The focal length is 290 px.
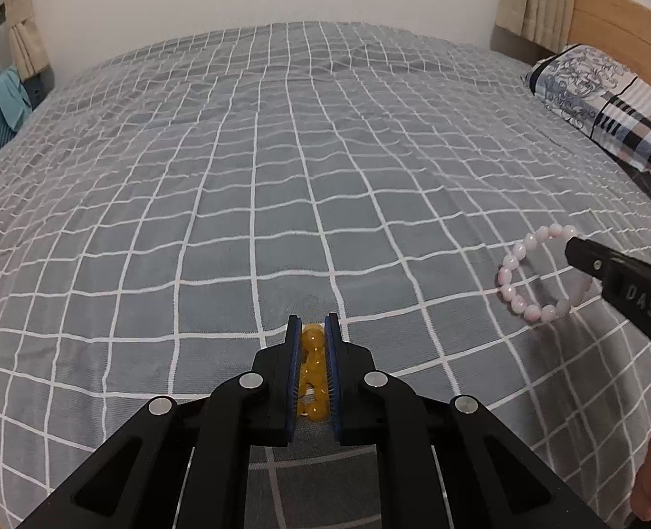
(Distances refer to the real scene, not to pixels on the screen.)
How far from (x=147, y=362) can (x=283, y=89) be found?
483 millimetres

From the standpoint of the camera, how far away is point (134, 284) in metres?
0.167

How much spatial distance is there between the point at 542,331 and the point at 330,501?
0.550 feet

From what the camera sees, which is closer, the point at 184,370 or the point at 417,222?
the point at 184,370

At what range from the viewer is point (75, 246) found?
184 millimetres

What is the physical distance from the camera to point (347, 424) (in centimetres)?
6.3

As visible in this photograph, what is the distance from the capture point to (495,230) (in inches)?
8.44

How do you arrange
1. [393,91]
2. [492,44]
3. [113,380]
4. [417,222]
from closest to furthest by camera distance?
[113,380] → [417,222] → [393,91] → [492,44]

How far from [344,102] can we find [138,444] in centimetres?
47.8

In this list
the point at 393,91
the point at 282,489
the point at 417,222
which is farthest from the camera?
the point at 393,91

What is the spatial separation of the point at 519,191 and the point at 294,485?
0.331 metres

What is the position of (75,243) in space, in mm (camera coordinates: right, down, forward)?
(-220, -17, 187)

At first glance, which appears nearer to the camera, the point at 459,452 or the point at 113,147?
the point at 459,452

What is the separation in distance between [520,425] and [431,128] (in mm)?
378

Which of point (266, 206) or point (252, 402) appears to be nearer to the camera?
point (252, 402)

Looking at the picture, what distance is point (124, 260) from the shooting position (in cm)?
18.0

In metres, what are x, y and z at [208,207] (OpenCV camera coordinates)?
(-0.095, -0.046, 0.222)

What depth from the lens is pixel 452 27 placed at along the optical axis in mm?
730

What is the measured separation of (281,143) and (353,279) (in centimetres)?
20.1

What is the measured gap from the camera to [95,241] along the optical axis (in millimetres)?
190

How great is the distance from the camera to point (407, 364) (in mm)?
146

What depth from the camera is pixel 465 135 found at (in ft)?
1.192

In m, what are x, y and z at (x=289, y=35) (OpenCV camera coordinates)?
(-0.091, -0.628, 0.620)
